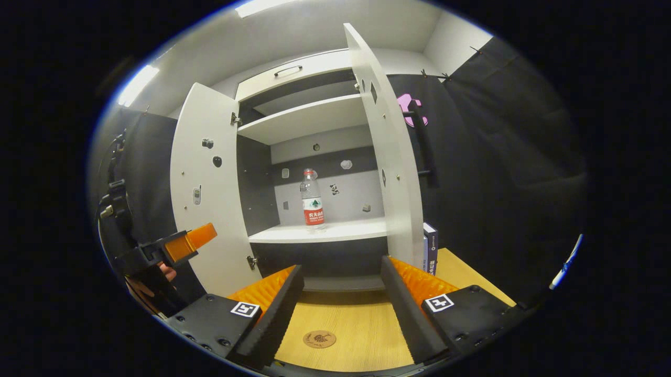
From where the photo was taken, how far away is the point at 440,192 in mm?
867

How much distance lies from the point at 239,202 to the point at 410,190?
58.4 centimetres

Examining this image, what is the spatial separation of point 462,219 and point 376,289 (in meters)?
0.759

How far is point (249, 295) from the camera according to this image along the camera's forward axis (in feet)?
0.269

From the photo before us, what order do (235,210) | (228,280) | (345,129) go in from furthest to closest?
(345,129) → (235,210) → (228,280)

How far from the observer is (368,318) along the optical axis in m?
0.437

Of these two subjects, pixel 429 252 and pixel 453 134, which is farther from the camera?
pixel 453 134

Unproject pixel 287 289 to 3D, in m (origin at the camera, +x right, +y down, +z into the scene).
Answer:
(-0.036, 0.079, 0.098)

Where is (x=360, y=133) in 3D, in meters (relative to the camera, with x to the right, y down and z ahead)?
(0.122, -0.335, 0.779)

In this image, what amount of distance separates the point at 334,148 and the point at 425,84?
0.953 meters

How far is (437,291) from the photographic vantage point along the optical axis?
0.073m

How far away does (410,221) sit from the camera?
0.189 meters

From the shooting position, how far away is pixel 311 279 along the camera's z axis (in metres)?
0.610

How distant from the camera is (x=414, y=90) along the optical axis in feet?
2.893

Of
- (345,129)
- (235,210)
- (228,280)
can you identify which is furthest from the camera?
(345,129)

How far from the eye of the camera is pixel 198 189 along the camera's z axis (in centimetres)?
36.2

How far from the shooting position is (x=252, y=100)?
55.3cm

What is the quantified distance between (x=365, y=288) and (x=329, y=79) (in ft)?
2.880

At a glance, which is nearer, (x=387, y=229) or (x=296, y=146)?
(x=387, y=229)

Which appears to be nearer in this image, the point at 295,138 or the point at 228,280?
the point at 228,280

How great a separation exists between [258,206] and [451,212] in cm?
106.3

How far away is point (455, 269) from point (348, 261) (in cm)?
54.8

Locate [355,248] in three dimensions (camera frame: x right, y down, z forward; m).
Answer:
(0.090, 0.309, 0.764)
